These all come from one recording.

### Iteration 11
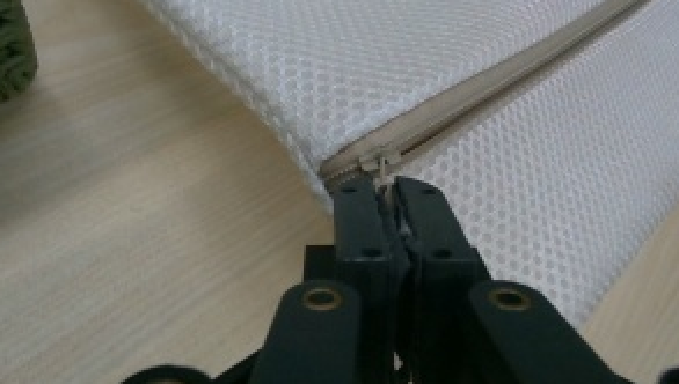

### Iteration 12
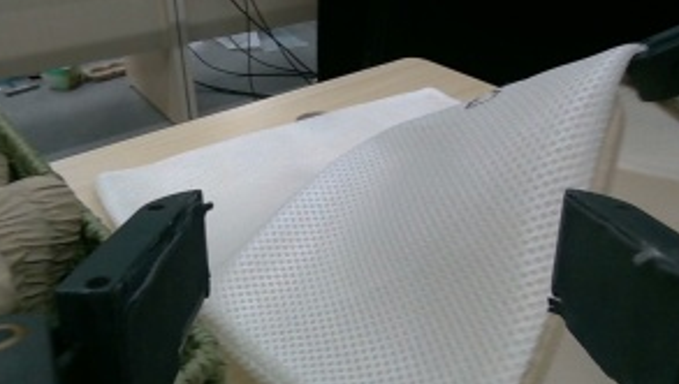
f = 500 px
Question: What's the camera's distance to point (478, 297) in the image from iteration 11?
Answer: 7.1 cm

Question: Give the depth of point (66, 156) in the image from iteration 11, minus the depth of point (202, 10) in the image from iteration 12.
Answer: -151.1 cm


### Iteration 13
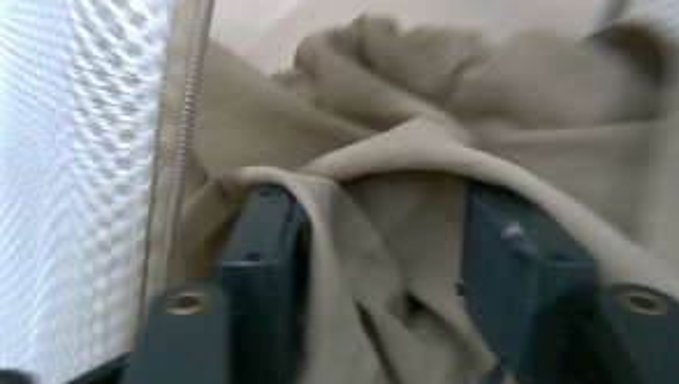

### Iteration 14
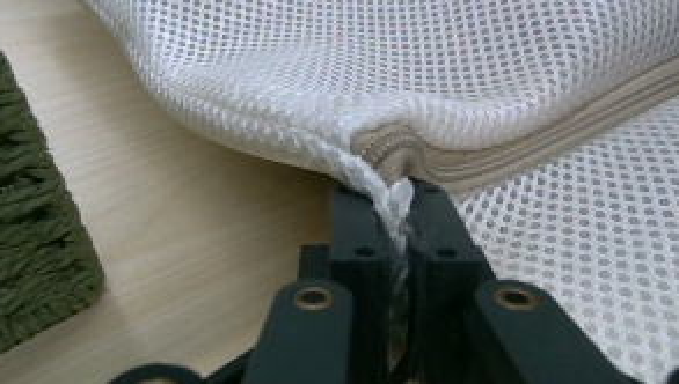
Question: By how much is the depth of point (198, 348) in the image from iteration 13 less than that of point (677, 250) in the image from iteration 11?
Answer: 17.4 cm

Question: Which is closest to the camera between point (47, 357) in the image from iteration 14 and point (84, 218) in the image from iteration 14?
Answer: Point (47, 357) in the image from iteration 14

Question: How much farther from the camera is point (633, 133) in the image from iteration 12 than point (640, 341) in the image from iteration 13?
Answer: 18.0 cm

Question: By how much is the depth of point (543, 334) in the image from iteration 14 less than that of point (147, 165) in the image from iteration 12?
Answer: 38.9 cm

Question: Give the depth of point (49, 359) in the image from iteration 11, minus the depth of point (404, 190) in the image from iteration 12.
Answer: -12.4 cm

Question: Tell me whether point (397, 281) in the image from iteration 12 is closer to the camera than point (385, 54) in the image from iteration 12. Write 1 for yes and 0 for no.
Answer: 1

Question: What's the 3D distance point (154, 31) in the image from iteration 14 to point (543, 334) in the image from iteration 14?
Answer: 16.3 cm

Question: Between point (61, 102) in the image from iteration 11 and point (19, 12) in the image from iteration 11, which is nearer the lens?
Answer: Point (19, 12) in the image from iteration 11

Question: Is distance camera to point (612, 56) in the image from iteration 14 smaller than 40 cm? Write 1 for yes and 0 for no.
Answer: 1

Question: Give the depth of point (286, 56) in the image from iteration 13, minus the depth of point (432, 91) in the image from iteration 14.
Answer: 11.5 cm

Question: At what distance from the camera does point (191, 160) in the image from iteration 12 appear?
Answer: 46.5 cm

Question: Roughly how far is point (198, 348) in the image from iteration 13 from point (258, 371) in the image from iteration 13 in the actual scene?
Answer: 2.0 cm

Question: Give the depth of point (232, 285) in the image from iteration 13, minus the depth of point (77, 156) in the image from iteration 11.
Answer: -7.9 cm

